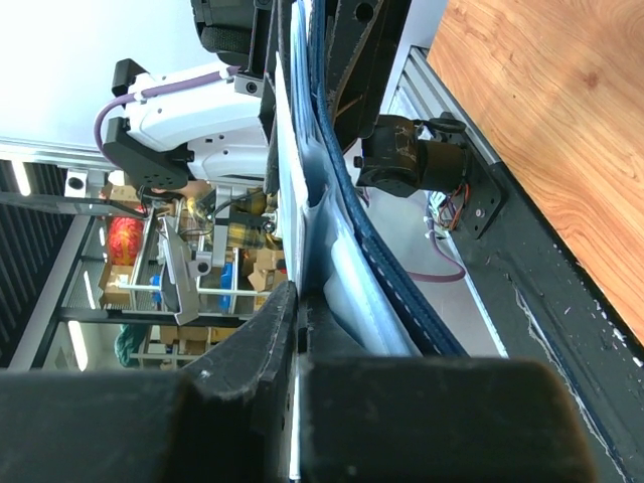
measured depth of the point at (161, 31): 26.7 inches
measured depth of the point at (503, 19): 19.8 inches
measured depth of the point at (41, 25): 25.7 inches
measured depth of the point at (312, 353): 3.4 inches
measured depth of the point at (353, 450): 1.2 inches
